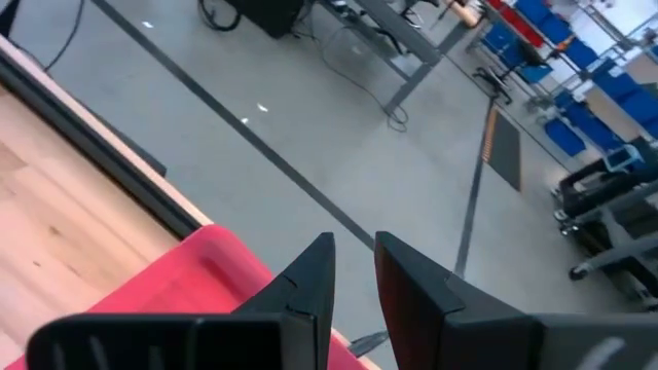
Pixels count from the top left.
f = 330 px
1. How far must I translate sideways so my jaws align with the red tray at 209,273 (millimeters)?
left 126
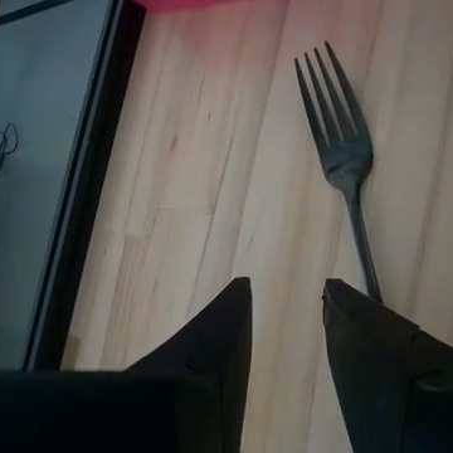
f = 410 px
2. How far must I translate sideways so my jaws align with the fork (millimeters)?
right 30
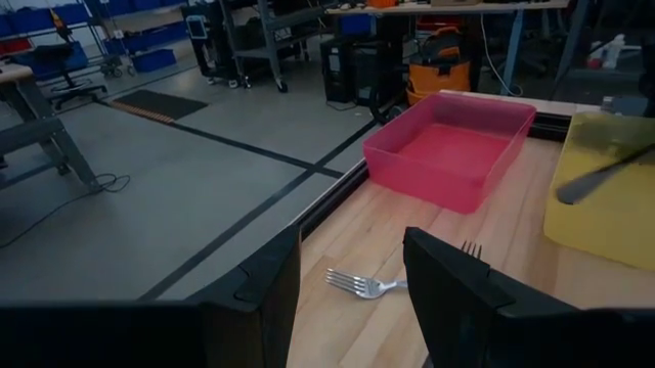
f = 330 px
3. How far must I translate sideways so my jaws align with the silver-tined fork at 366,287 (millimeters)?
right 30
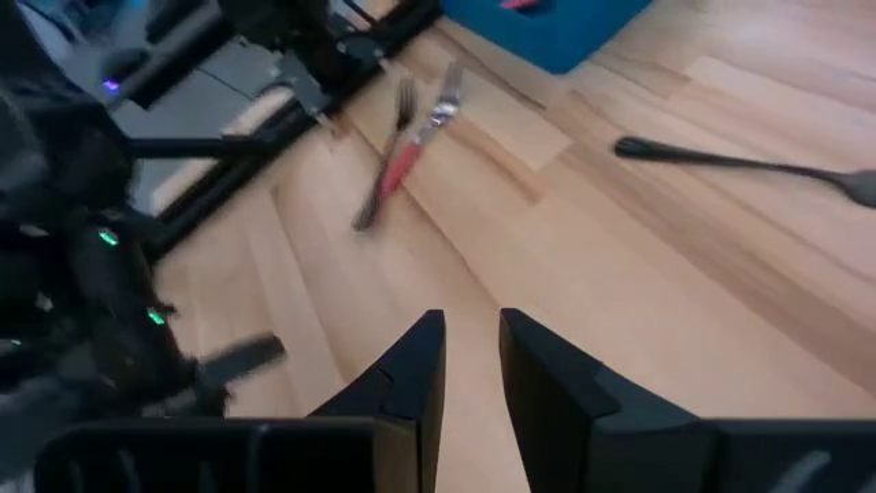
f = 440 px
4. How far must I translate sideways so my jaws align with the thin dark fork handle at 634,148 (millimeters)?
right 142
